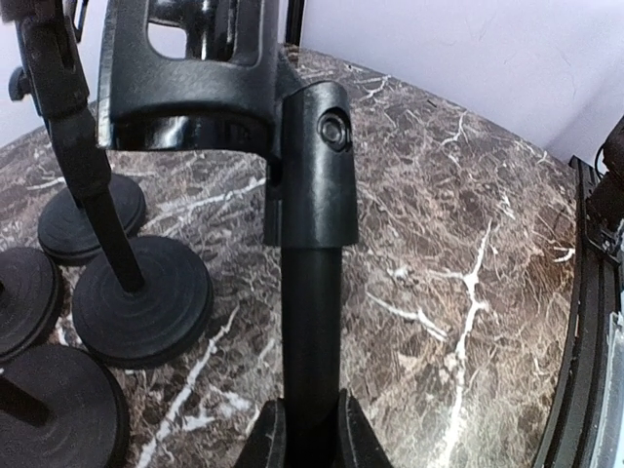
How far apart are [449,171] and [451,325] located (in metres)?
0.221

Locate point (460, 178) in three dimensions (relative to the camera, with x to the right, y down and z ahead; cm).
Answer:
(19.2, -6.9, 37.5)

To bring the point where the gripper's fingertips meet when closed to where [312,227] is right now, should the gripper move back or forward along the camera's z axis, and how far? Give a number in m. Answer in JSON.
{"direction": "back", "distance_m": 0.017}

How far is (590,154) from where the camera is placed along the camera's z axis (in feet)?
1.576

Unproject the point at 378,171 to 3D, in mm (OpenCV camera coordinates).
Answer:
(84, -72, 364)

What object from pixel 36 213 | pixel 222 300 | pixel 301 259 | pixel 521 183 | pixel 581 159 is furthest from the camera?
pixel 581 159

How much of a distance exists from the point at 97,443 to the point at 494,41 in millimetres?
779

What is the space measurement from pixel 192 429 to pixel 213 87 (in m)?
0.188

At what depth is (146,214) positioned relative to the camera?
28.5cm

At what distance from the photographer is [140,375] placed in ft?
0.609

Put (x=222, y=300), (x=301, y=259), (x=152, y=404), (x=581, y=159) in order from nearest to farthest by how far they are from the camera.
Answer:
(x=301, y=259) → (x=152, y=404) → (x=222, y=300) → (x=581, y=159)

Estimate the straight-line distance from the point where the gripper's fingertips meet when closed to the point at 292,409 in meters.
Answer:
0.016

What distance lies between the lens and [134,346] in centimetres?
18.3

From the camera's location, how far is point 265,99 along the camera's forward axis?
0.202 feet

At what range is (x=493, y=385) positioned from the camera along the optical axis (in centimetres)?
19.9

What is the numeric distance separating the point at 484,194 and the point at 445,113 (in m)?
0.224

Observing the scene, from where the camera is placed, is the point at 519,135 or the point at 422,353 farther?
the point at 519,135

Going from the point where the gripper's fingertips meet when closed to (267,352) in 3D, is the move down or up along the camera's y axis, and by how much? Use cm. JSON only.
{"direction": "down", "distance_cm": 2.2}

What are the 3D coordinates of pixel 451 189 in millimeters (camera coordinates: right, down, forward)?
(170, -52, 356)

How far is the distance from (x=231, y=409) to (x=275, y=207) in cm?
15.3

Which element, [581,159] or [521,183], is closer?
[521,183]

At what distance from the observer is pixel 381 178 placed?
1.159ft

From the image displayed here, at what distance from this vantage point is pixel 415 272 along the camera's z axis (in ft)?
0.876

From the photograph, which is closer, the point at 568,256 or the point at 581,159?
the point at 568,256

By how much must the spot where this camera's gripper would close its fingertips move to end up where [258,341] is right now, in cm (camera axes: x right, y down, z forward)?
(-3.2, 1.7, 12.2)

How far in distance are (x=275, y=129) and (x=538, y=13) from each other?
67.0 centimetres

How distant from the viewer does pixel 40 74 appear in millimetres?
92
